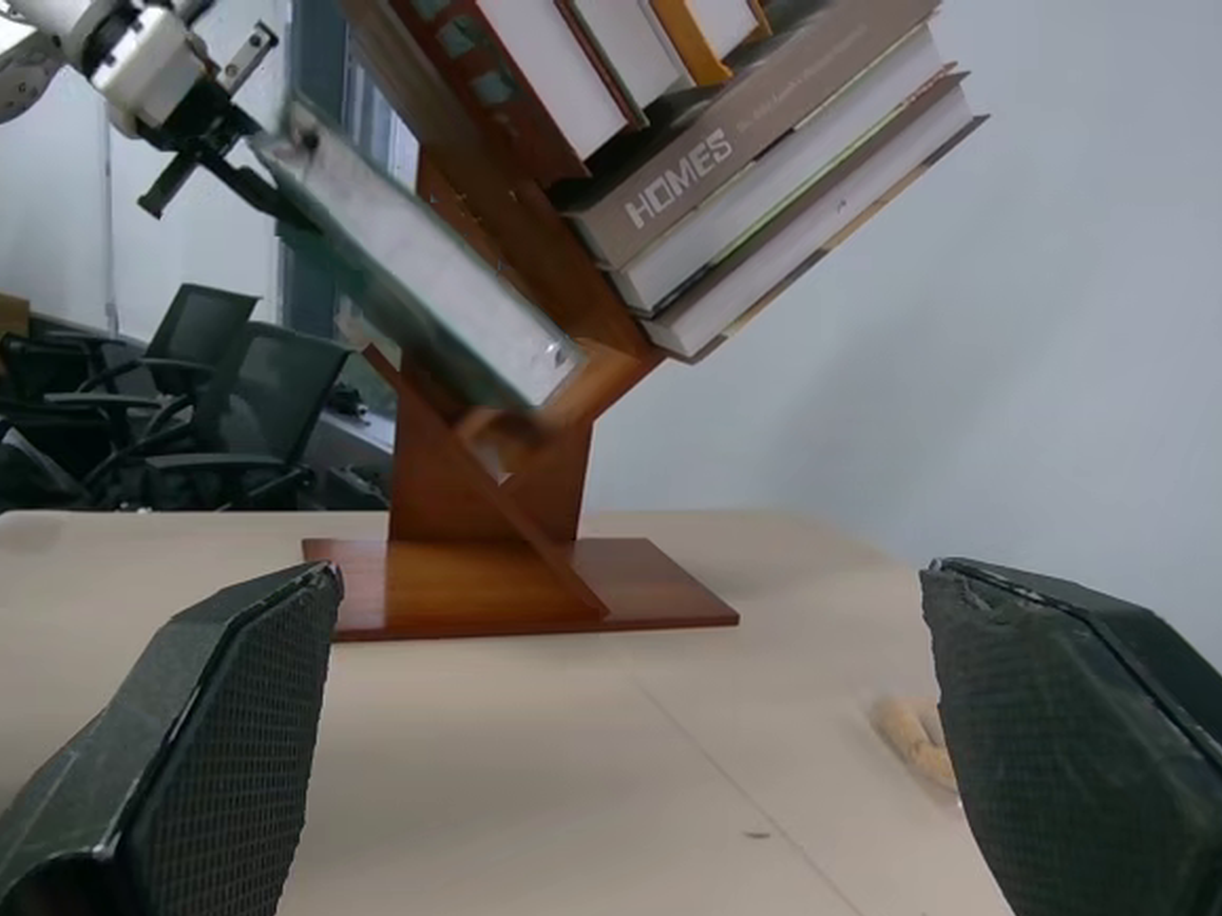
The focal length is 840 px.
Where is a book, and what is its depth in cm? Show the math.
Position in the image: (421, 275)
Endpoints: (259, 134), (546, 401)
Size in pixels = √((546 − 259)² + (401 − 134)²) = 392 px
True size ≈ 16.2 cm
Depth = focal length × true size ÷ size in pixels = 840 × 16.2 ÷ 392 = 34.7 cm
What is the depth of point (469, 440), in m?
0.592
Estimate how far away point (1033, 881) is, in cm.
7.7
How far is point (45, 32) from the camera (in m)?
0.347
